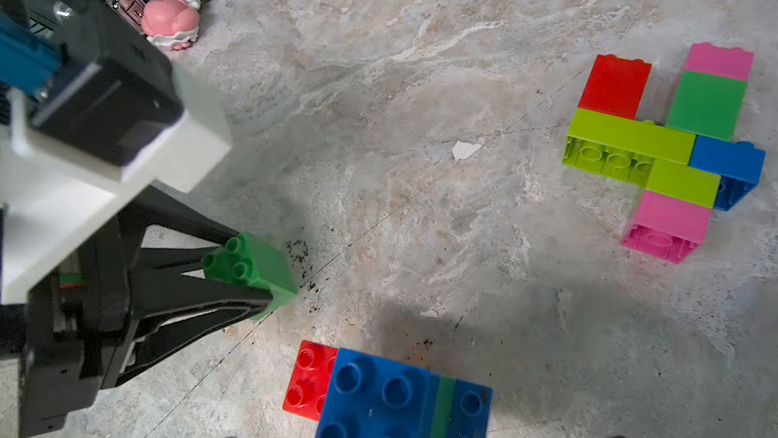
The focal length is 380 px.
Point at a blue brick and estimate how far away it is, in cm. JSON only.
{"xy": [726, 159], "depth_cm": 20.6}
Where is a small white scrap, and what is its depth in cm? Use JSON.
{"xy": [461, 152], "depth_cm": 27.9}
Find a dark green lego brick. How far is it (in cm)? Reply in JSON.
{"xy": [708, 100], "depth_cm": 21.9}
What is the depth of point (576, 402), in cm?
20.8
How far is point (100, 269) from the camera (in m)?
0.150
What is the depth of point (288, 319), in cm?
25.9
